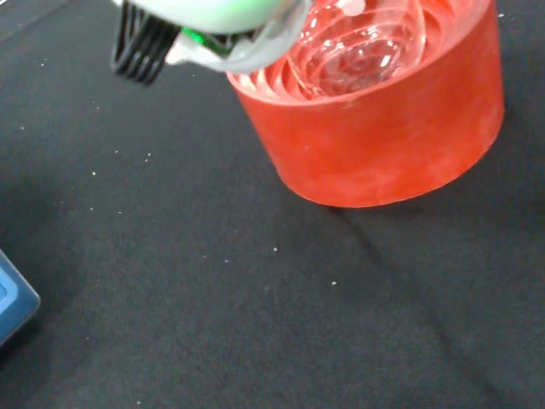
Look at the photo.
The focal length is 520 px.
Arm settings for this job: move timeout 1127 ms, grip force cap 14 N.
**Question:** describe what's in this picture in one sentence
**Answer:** A white gripper part with a green light and black ribbed piece hovers next to a red, round, ribbed holder on a speckled black surface, with the corner of a blue object at the left edge.

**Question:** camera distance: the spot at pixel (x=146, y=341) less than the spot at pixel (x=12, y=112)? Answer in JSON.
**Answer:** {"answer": true}

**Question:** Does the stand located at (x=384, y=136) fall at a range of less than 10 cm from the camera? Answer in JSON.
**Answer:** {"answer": false}

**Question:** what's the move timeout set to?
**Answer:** 1127 ms

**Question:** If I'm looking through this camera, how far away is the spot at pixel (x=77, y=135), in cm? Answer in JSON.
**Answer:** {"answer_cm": 29.4}

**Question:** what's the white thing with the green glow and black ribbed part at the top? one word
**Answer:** gripper

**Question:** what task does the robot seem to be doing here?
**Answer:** reaching toward a round holder

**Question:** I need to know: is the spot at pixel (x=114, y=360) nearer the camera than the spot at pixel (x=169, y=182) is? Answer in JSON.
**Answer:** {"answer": true}

